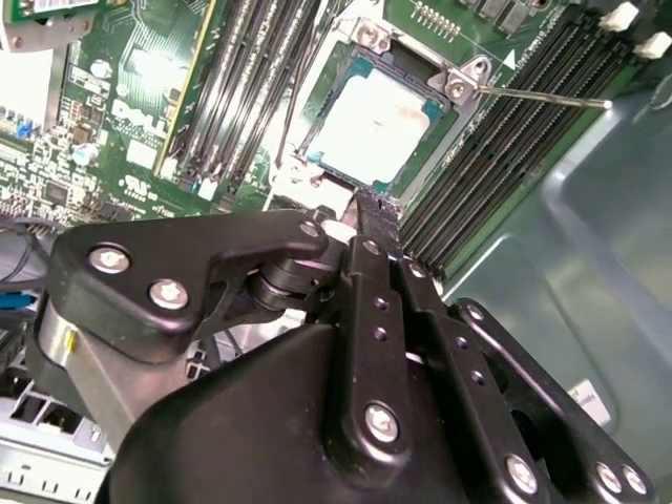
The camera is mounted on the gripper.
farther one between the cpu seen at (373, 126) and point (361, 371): cpu seen at (373, 126)
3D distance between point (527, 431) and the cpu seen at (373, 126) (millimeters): 139
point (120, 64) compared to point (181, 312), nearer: point (181, 312)
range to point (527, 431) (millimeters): 98
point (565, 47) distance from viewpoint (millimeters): 176
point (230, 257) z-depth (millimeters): 91
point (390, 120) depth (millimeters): 190
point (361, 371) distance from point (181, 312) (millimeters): 32
